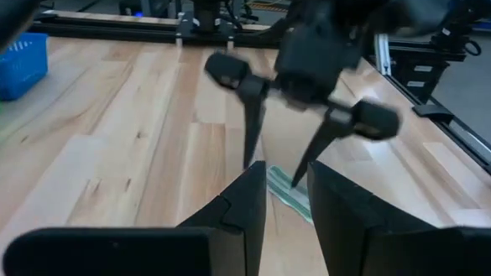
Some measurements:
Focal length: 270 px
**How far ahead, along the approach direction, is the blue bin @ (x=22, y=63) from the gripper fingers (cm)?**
approx. 25.7 cm

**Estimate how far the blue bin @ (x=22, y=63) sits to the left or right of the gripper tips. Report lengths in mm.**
left by 323 mm

